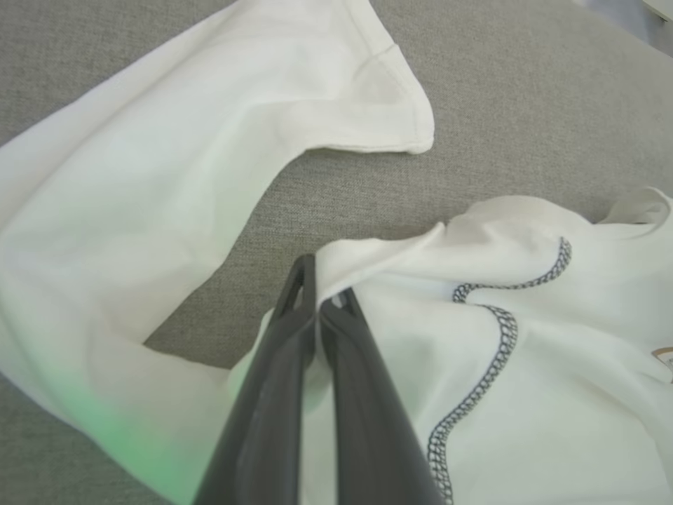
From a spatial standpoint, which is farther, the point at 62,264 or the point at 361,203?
the point at 361,203

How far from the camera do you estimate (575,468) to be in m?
0.175

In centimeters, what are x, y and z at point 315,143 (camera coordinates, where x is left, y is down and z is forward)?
(0.8, -4.5, 13.8)

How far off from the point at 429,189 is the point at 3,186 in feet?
0.564

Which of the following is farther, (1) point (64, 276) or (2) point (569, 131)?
(2) point (569, 131)

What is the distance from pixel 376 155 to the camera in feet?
0.542

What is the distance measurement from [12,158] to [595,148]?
32.7cm

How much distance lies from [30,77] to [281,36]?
9.6 cm

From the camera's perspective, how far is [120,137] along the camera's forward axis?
0.348 feet

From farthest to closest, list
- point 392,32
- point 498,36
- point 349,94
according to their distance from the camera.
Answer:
point 498,36 > point 392,32 > point 349,94

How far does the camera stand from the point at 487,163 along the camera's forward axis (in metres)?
0.197

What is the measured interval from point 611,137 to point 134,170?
0.318m

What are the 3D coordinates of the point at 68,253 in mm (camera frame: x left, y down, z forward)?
(85, 0, 101)

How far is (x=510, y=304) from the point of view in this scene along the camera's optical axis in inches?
6.44

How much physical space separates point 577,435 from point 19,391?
0.234m

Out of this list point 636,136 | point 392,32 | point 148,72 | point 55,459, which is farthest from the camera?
point 636,136

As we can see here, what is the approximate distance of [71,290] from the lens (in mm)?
101

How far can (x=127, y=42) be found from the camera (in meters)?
0.123

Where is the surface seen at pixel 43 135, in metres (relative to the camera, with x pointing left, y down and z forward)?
(0.099, -0.040, 0.104)

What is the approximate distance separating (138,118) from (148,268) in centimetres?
5.2

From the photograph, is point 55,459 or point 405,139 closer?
point 55,459

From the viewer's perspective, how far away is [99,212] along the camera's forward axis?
0.344ft

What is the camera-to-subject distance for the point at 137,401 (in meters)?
0.101
